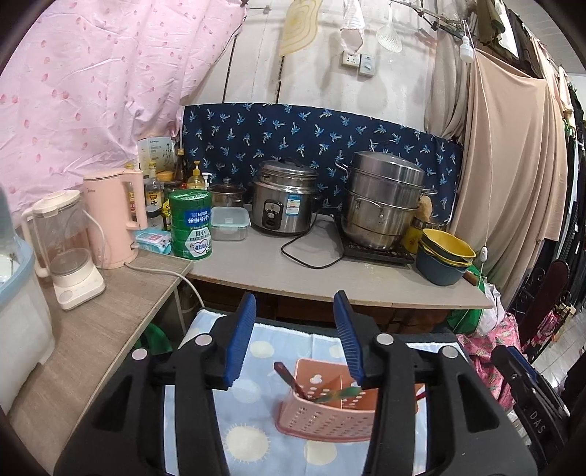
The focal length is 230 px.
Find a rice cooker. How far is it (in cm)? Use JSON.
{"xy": [284, 201], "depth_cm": 78.5}
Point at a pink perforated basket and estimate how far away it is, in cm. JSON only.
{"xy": [322, 420], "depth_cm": 20.6}
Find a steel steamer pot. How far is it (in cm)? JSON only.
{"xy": [383, 201], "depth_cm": 68.3}
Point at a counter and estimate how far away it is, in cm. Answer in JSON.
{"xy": [329, 282], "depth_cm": 62.9}
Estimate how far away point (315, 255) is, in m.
0.763
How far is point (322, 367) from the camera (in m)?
0.245
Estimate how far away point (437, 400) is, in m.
0.049
